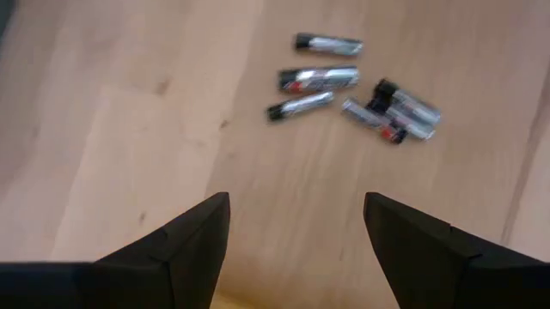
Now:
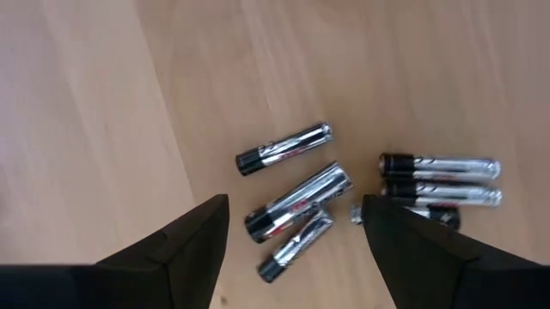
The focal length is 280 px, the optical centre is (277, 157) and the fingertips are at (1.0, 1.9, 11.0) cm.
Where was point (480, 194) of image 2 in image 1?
[422, 127]
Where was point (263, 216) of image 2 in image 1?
[293, 75]
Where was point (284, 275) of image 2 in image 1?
[279, 125]
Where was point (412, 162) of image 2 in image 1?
[394, 89]
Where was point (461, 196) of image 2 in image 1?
[411, 122]
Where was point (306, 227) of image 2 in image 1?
[314, 96]
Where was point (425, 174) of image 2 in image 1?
[399, 99]
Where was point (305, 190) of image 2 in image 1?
[328, 70]
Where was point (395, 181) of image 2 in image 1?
[380, 96]
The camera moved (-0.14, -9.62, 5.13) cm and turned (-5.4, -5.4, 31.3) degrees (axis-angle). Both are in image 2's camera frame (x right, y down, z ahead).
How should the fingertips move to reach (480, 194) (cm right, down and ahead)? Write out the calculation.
Same point in image 1: (422, 127)
Lens distortion: small
Without the rotation = (422, 127) rotated by (5.4, 5.4, -31.3) degrees = (413, 14)
Disparity in y = 14 - 194 = -180 px
Pixels from centre = 14 - 157 = -143 px
Depth = (focal length · move down - pixels from centre · move ahead) / disparity = (280 · (-9.62) - (-143) · 5.13) / (-180) = (-2693.6 - (-733.59)) / (-180) = -1960.01 / (-180) = 10.9 cm
Right of the camera = (x - centre x) · depth / focal length = (480 - 277) · 10.9 / 280 = 7.9 cm
Down from the camera = (y - centre y) · depth / focal length = (194 - 157) · 10.9 / 280 = 1.4 cm
From the fingertips = (right, down, depth) - fingertips = (7.9, 1.4, 10.9) - (1.0, 1.9, 11.0) = (6.9, -0.5, -0.1) cm
Between the fingers? no
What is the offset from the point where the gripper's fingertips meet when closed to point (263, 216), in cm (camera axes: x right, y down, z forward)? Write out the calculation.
Same point in image 1: (293, 75)
Lens distortion: small
Without the rotation = (293, 75) rotated by (5.4, 5.4, -31.3) degrees = (265, 43)
Disparity in y = 43 - 216 = -173 px
Pixels from centre = 43 - 157 = -114 px
Depth = (focal length · move down - pixels from centre · move ahead) / disparity = (280 · (-9.62) - (-114) · 5.13) / (-173) = (-2693.6 - (-584.82)) / (-173) = -2108.78 / (-173) = 12.2 cm
Right of the camera = (x - centre x) · depth / focal length = (263 - 277) · 12.2 / 280 = -0.6 cm
Down from the camera = (y - centre y) · depth / focal length = (216 - 157) · 12.2 / 280 = 2.6 cm
From the fingertips = (right, down, depth) - fingertips = (-0.6, 2.6, 12.2) - (1.0, 1.9, 11.0) = (-1.6, 0.7, 1.2) cm
Between the fingers? maybe
